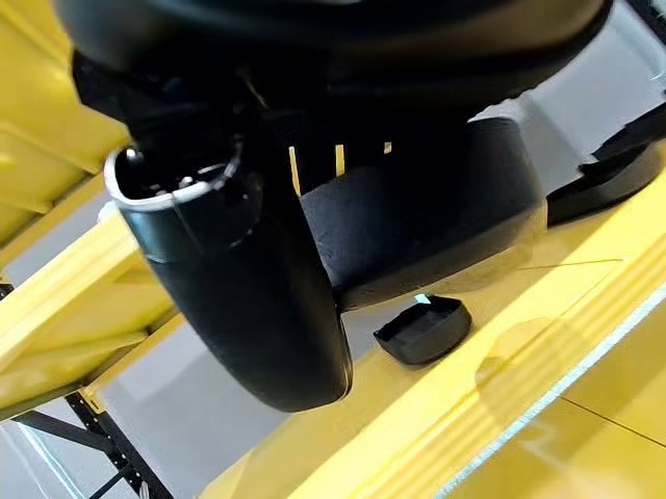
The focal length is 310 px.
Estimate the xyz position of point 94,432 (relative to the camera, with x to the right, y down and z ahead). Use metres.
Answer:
(-0.578, 0.428, 0.756)

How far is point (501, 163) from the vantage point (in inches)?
3.05

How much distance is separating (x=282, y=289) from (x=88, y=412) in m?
0.989

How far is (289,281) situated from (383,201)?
36 mm

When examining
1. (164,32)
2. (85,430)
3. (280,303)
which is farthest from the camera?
(85,430)

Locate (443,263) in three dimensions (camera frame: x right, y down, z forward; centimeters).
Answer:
(3.0, 0.2, 8.3)

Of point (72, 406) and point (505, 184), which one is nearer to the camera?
point (505, 184)

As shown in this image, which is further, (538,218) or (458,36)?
(538,218)

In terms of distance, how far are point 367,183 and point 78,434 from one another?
99.6cm

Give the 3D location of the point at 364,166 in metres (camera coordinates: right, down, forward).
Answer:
(0.009, -0.025, 0.085)

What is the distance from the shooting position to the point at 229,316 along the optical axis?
2.57 inches

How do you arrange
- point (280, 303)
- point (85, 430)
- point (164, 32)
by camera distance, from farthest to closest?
point (85, 430)
point (280, 303)
point (164, 32)

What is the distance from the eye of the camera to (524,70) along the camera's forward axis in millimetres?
52

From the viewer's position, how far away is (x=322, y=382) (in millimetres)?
81

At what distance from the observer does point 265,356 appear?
7.3cm

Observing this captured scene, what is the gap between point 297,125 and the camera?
58 millimetres

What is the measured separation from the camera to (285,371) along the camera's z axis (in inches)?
3.00

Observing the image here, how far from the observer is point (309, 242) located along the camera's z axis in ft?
0.239

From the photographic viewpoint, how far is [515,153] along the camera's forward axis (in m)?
0.078

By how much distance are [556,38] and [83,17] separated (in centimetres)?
7.0

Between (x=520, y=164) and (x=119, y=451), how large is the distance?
1.022 metres

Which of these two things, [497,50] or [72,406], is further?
[72,406]
